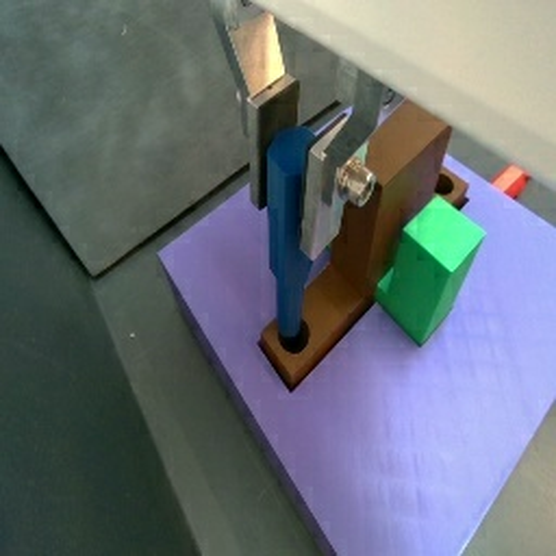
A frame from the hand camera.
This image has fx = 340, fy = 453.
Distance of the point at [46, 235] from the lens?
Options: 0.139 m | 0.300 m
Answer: 0.300 m
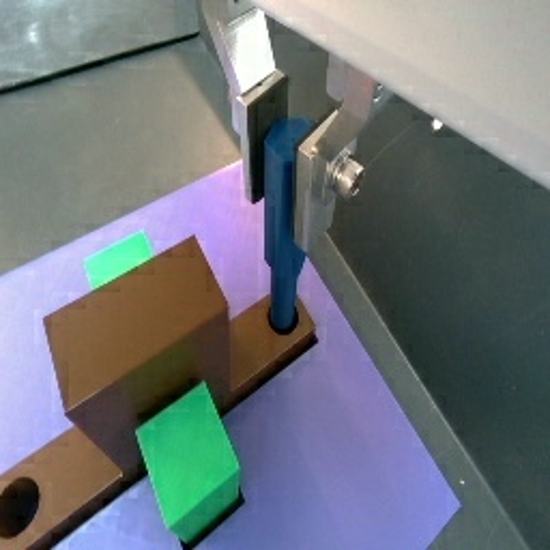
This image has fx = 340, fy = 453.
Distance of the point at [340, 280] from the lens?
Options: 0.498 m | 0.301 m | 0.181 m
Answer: 0.301 m
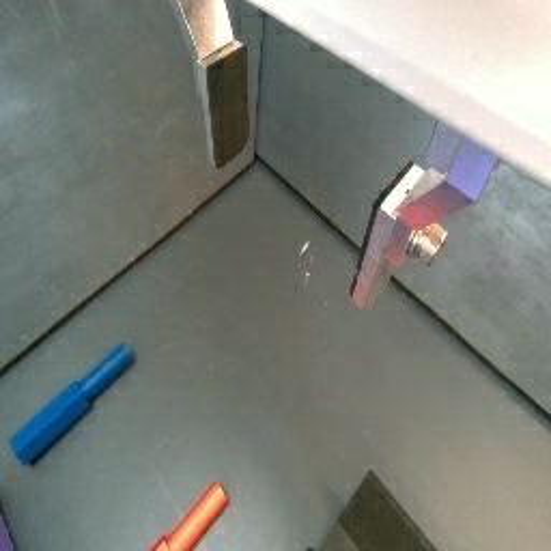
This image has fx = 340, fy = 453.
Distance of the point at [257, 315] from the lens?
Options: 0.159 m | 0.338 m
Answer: 0.338 m
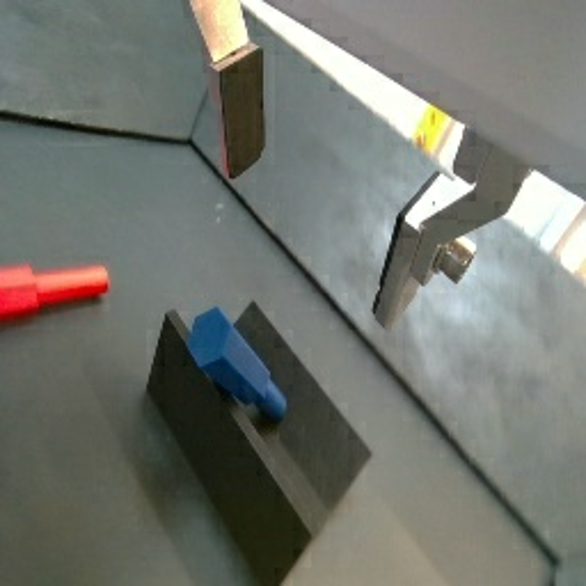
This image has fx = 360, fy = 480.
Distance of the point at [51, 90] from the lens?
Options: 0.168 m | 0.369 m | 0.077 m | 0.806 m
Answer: 0.369 m
